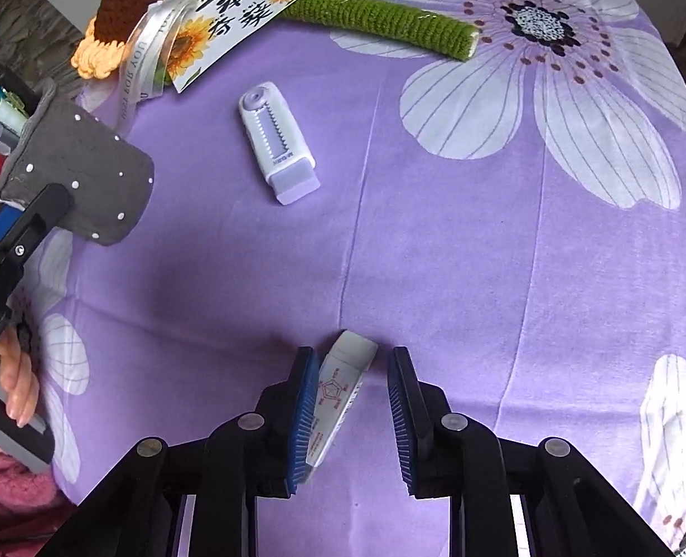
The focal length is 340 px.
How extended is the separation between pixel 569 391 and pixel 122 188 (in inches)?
9.66

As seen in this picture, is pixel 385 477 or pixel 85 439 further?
pixel 85 439

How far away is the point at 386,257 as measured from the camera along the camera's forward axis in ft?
0.466

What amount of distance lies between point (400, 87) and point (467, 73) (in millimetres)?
38

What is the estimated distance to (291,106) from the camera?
17.6cm

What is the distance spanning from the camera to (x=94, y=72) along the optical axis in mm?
210

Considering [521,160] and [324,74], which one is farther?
[324,74]

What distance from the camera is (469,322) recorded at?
4.99 inches

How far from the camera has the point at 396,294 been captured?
0.137 metres

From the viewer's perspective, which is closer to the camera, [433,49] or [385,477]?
[385,477]

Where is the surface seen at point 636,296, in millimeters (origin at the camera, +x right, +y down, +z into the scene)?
(125, 9, 108)

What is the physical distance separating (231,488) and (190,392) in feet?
0.359

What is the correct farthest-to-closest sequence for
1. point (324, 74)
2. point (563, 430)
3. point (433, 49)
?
point (324, 74) → point (433, 49) → point (563, 430)

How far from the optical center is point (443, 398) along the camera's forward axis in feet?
0.292

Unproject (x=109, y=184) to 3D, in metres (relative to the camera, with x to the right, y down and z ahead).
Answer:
(-0.132, -0.052, 0.156)

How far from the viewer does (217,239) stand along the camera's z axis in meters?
0.168

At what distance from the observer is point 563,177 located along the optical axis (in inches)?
5.03

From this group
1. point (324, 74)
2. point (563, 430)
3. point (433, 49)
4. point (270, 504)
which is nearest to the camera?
point (563, 430)

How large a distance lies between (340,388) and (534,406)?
0.077 metres

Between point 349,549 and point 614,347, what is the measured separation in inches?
5.60

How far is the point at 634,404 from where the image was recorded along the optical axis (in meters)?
0.097

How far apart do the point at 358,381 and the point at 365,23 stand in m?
0.191

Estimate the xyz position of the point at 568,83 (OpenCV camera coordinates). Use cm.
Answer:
(12.2, -10.6, 13.5)
